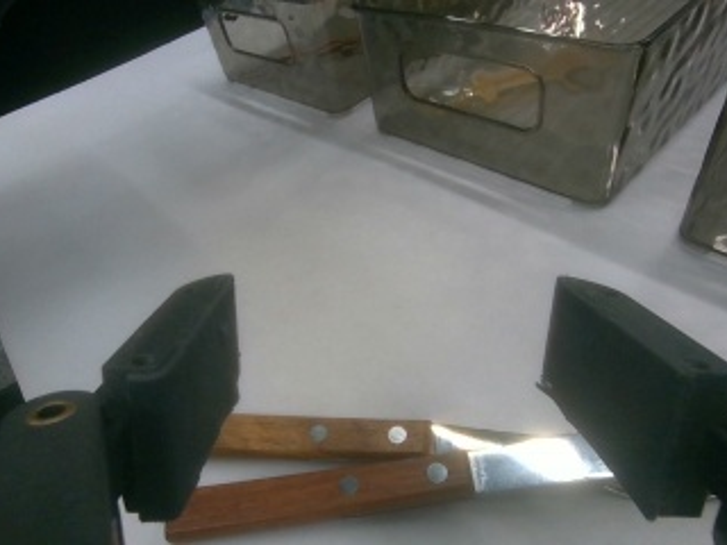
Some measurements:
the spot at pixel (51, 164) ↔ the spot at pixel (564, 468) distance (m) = 0.40
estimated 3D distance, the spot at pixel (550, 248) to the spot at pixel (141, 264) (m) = 0.21
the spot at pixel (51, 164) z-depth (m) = 0.37
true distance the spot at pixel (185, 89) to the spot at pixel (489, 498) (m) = 0.40
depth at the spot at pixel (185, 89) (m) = 0.42
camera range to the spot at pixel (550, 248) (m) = 0.22
